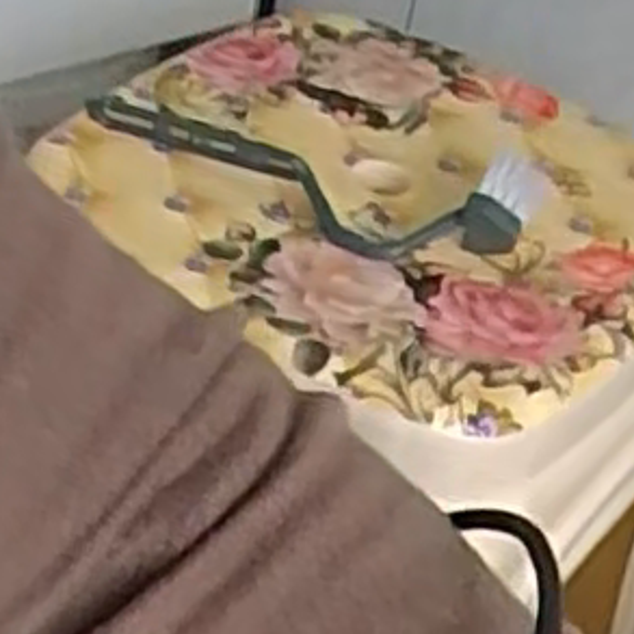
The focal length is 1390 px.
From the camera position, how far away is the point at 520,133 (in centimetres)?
71.8

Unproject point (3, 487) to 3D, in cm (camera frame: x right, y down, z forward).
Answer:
(-6.2, 3.4, 27.1)

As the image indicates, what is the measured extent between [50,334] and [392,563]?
0.279ft

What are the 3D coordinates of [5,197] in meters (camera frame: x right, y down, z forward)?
(-0.063, -0.024, 0.276)

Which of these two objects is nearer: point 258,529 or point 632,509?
point 258,529

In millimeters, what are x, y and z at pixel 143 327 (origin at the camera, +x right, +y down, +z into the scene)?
(-37, 2, 294)

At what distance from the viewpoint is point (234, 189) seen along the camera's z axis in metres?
0.632

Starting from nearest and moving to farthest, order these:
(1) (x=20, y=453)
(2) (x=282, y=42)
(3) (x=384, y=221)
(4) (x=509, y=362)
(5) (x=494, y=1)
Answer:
(1) (x=20, y=453), (4) (x=509, y=362), (3) (x=384, y=221), (2) (x=282, y=42), (5) (x=494, y=1)

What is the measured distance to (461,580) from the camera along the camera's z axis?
29.9 cm

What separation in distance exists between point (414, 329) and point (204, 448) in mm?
281

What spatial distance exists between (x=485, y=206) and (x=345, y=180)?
0.083 meters

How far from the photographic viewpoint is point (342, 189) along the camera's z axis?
64.2cm

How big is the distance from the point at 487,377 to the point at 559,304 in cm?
6.6

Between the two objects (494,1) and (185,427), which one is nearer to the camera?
(185,427)

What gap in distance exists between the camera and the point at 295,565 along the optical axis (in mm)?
281

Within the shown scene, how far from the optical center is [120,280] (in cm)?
29.7

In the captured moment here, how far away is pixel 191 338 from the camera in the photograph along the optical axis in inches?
11.72

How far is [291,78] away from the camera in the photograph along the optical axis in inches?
28.61

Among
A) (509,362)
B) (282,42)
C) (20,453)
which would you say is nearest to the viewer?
(20,453)

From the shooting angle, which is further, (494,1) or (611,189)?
(494,1)

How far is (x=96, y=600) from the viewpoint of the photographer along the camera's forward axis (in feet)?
0.970

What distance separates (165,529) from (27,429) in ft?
0.121

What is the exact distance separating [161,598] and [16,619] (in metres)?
0.035
